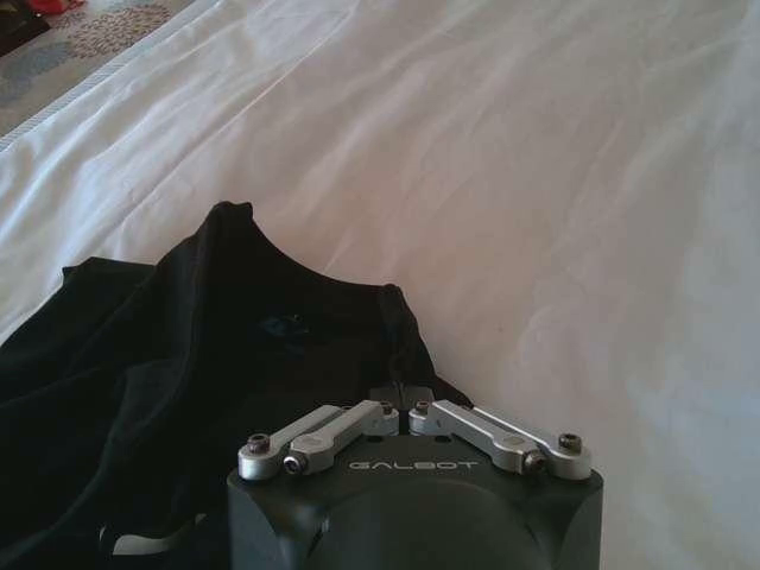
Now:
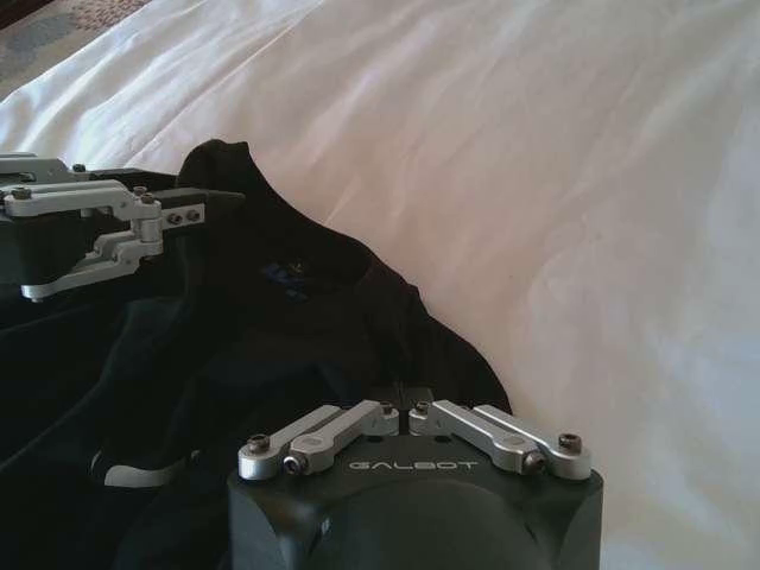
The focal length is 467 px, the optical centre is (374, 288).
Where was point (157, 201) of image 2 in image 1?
moved
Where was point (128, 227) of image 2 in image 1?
moved
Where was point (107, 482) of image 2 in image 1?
[115, 552]
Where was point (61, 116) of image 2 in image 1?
[62, 166]
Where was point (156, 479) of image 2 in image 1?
[162, 545]
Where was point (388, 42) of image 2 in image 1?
[379, 90]
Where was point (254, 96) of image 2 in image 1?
[251, 147]
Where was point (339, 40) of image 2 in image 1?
[331, 89]
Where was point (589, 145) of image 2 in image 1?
[573, 195]
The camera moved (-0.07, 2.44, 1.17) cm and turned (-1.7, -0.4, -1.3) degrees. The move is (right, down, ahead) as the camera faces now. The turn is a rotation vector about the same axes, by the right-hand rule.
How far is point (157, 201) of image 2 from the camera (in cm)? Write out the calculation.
In image 1: it moved, so can't triangulate
Estimated depth ~ 22.6 cm
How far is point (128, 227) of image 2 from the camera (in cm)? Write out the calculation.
In image 1: it moved, so can't triangulate
Estimated depth ~ 22.7 cm
